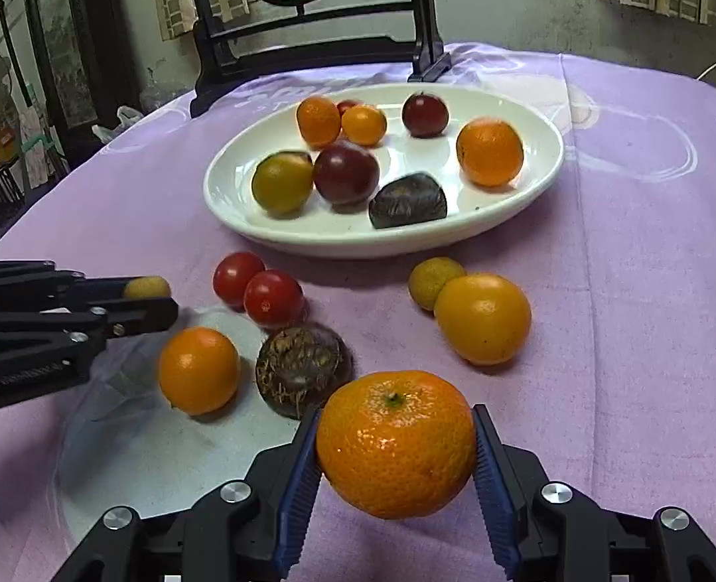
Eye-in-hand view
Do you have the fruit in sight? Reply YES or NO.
YES.
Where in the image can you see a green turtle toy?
Not in this picture.
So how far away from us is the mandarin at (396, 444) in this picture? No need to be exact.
9 centimeters.
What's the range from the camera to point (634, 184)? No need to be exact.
23 centimeters.
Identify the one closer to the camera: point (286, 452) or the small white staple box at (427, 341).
No small white staple box in view.
